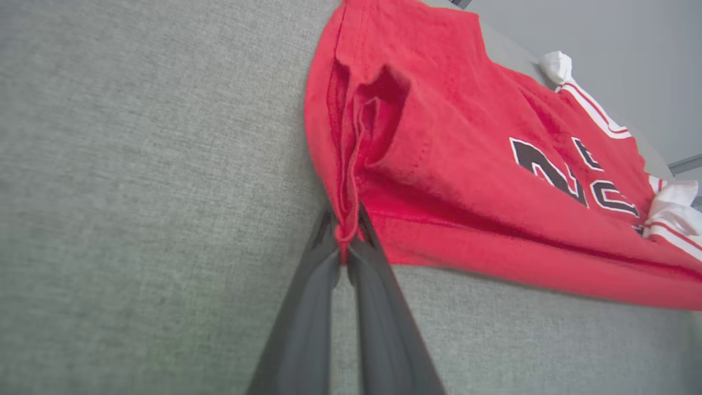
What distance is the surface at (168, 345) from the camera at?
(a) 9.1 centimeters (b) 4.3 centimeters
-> a
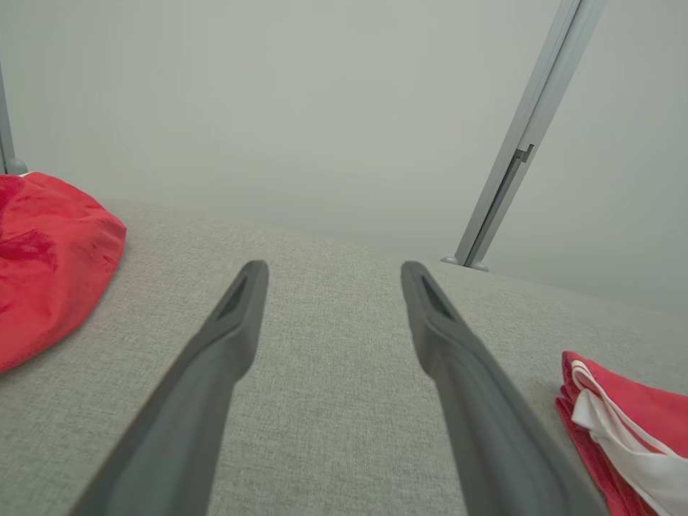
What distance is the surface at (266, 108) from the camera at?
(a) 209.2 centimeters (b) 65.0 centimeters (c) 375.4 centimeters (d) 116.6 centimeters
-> b
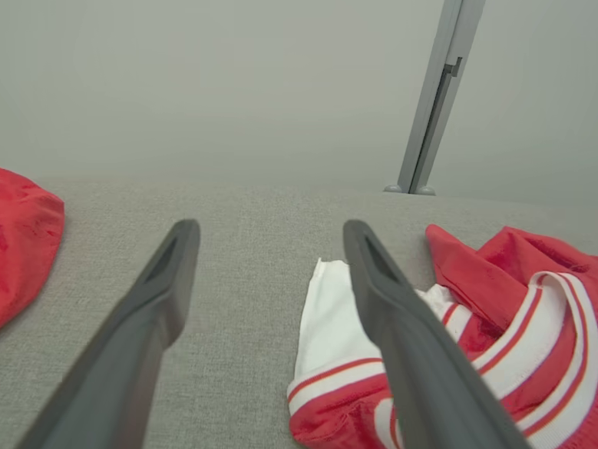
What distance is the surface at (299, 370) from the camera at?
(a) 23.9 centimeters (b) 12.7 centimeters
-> a
